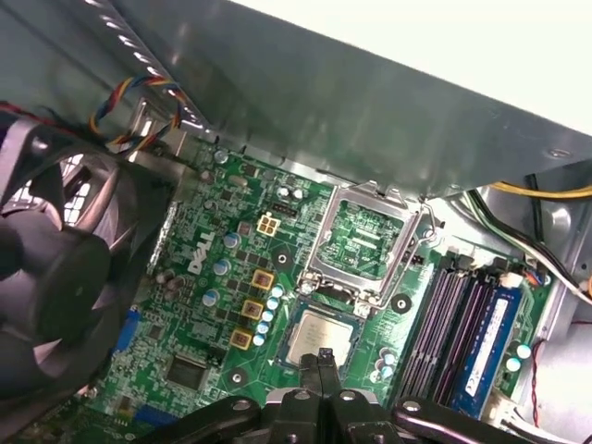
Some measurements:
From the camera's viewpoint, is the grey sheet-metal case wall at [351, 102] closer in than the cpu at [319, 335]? Yes
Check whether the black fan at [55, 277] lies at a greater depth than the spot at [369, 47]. Yes
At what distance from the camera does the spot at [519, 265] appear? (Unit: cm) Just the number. 20.9
